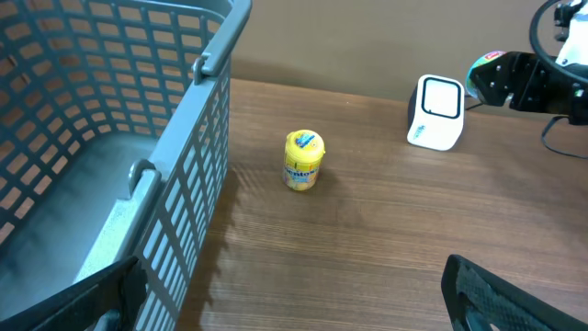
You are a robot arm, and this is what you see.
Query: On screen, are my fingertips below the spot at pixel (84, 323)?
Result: No.
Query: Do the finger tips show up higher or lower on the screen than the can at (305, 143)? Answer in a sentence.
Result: The finger tips are lower in the 2D image.
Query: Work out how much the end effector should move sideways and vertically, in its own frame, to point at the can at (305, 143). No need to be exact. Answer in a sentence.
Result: It's 16 millimeters to the right and 87 millimeters down.
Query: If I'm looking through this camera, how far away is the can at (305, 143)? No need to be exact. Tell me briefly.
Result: Roughly 427 millimeters.
